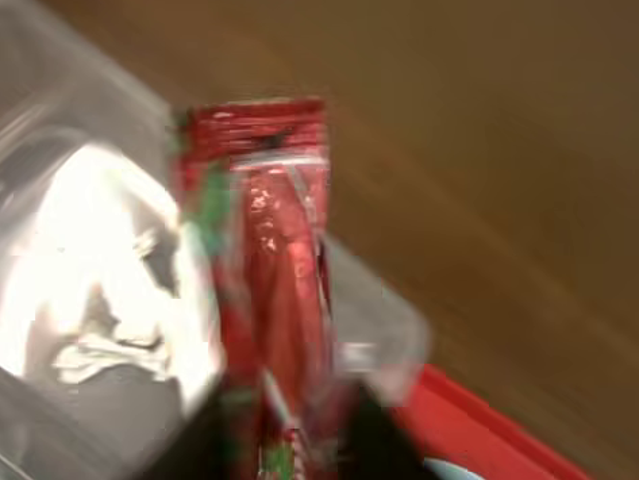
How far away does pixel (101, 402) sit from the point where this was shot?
28.9 cm
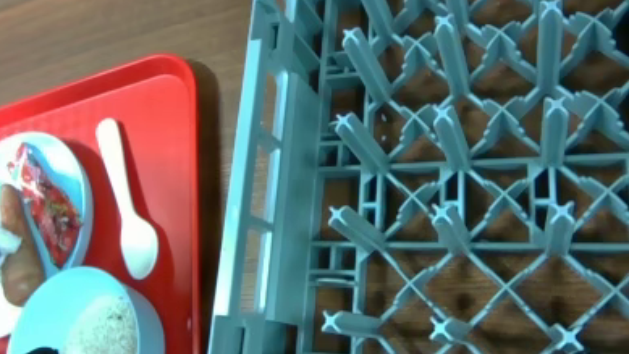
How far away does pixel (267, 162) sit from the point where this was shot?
32.6 cm
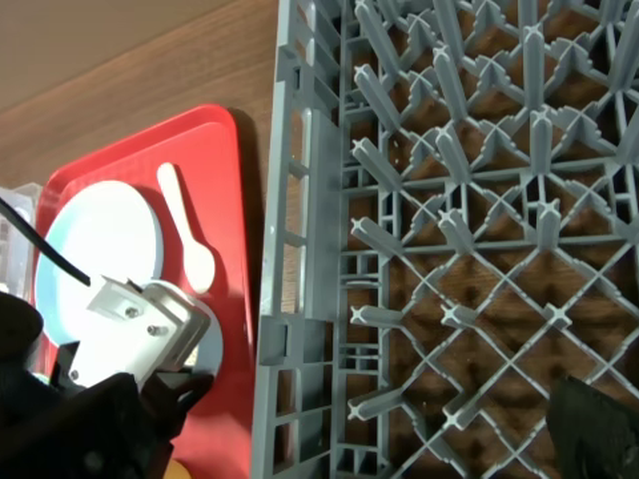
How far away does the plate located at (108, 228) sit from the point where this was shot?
49.1 cm
